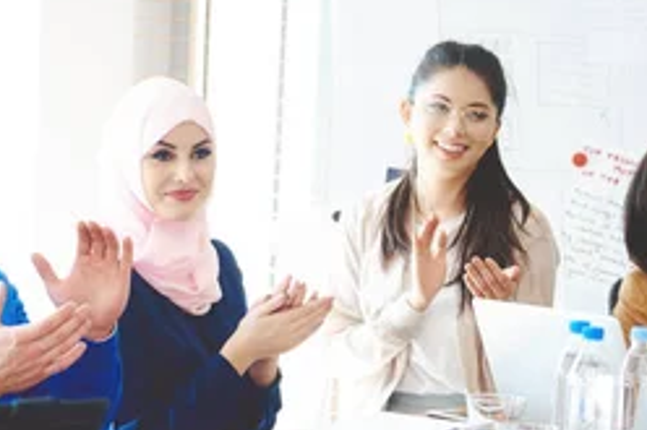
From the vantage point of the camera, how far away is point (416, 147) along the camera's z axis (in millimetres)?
4028

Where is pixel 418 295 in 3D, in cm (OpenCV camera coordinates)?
(18, 15, 366)

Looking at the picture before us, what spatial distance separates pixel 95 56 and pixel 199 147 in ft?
4.93

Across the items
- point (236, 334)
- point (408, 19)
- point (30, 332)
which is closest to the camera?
point (30, 332)

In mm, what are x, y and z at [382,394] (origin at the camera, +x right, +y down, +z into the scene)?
(110, 338, 3717)

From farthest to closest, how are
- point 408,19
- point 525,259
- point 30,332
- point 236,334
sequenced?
point 408,19, point 525,259, point 236,334, point 30,332

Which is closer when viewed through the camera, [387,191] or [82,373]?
[82,373]

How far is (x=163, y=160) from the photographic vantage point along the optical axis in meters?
3.56

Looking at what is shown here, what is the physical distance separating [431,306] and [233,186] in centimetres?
157

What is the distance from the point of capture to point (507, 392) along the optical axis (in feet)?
9.94

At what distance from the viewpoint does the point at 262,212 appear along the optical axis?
17.1ft

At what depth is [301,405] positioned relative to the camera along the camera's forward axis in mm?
5149

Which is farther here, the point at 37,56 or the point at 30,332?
the point at 37,56

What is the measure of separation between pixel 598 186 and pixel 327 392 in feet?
2.91

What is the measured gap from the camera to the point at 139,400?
132 inches

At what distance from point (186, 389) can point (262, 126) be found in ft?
6.56

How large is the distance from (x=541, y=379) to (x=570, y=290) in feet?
5.74

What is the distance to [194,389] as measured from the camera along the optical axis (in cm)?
329

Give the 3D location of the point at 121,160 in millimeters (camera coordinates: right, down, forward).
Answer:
(-369, -100, 3631)

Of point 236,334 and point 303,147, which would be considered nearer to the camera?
point 236,334

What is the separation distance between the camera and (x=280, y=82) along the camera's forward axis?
522 cm

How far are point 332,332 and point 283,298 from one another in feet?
1.95

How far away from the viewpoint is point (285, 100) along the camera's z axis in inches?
205
